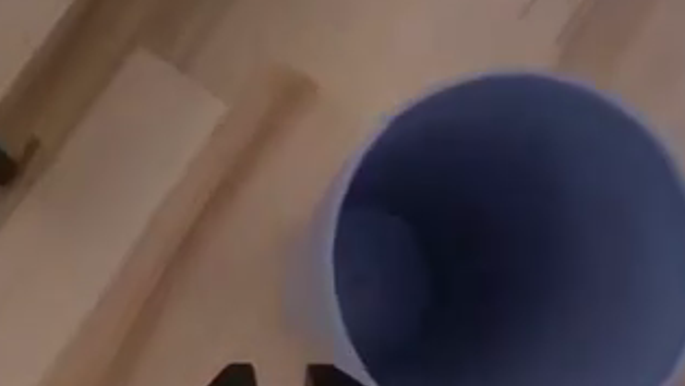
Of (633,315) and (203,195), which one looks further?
(203,195)

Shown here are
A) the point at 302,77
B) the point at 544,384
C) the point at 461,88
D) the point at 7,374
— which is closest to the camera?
the point at 461,88

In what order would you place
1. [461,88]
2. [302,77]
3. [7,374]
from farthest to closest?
[302,77], [7,374], [461,88]

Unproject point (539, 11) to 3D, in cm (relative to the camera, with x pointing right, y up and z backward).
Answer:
(7.3, 6.8, -29.7)

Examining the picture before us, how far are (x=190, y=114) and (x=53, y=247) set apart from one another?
7.1 centimetres

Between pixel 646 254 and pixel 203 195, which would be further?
pixel 203 195

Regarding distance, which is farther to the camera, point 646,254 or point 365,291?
point 365,291

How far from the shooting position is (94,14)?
258 millimetres

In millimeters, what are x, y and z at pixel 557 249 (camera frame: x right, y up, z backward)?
(53, -15, -189)

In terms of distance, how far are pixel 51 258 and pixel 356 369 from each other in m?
0.155

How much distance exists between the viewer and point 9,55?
20.7 centimetres

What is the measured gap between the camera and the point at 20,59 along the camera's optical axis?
20.7cm

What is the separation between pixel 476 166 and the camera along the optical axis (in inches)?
7.73

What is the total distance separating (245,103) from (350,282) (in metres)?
0.077

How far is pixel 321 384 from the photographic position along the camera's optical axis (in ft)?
0.310

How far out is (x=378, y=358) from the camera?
0.846 ft

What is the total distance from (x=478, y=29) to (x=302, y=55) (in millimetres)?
69

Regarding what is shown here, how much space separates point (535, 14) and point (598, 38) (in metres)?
0.027

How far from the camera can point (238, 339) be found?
25.5cm

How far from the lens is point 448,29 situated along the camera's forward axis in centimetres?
28.8

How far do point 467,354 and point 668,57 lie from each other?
15.8cm

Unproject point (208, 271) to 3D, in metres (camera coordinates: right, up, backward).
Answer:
(-0.049, -0.029, -0.255)

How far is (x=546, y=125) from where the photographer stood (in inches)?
6.38
